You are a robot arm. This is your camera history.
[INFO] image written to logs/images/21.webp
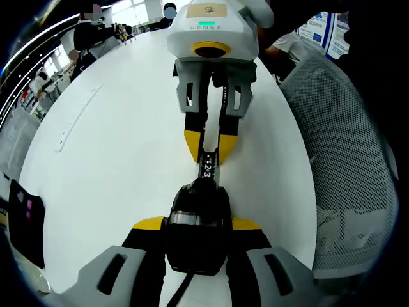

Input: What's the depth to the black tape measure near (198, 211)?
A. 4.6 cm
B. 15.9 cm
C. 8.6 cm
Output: C
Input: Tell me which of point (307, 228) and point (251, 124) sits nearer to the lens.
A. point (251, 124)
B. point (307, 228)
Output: B
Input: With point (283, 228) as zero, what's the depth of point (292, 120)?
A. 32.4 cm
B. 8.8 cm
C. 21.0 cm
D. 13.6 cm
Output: B
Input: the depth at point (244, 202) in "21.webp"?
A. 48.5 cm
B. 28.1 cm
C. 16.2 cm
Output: C
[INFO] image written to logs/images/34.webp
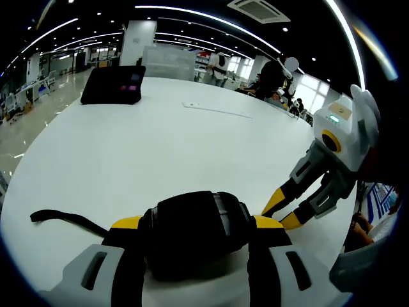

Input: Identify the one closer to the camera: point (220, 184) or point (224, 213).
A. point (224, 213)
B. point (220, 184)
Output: A
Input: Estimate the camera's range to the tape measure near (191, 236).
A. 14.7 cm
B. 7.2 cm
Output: B
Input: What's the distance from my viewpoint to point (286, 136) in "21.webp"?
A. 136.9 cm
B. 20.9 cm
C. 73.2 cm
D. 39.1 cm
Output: B
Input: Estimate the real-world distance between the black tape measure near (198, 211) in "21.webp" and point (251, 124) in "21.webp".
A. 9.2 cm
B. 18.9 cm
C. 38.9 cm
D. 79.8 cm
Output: B
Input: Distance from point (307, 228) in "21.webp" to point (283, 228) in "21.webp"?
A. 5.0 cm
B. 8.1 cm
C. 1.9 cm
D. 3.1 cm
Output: A
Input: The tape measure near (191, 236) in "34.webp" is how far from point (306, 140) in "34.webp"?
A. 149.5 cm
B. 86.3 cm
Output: B
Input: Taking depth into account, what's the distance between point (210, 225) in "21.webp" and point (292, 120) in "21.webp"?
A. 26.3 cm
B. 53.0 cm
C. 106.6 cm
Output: A
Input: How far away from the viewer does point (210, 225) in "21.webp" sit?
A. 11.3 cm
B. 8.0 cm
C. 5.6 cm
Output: B
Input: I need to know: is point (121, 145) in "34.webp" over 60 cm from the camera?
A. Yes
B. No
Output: B
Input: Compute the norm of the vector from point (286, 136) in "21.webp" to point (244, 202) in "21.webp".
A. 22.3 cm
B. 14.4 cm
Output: B
